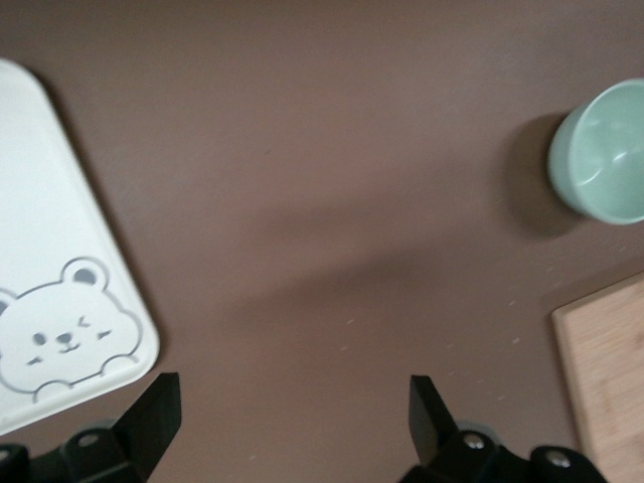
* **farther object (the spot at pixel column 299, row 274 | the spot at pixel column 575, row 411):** The spot at pixel column 575, row 411.
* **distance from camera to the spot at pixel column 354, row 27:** 33.2 centimeters.
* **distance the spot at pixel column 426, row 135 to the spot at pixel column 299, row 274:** 17.1 centimeters.
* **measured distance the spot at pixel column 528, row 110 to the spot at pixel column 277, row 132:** 24.0 centimeters.
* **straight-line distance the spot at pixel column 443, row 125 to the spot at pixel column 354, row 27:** 11.6 centimeters.
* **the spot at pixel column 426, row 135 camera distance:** 35.5 centimeters.
